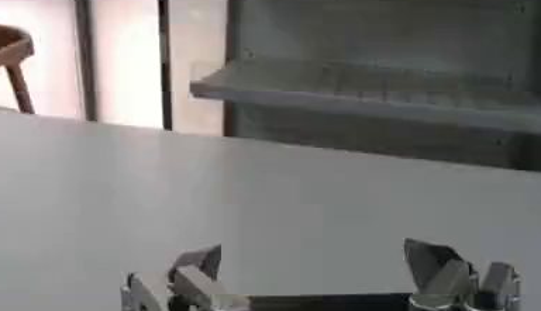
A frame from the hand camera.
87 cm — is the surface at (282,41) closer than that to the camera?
nope

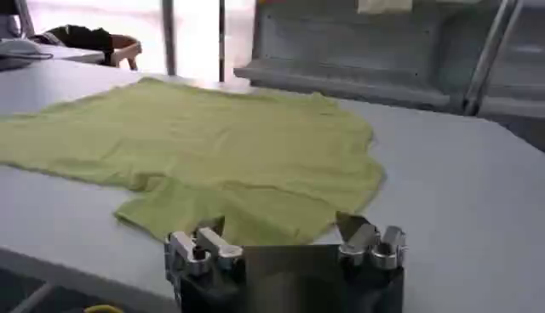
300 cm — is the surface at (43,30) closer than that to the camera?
yep

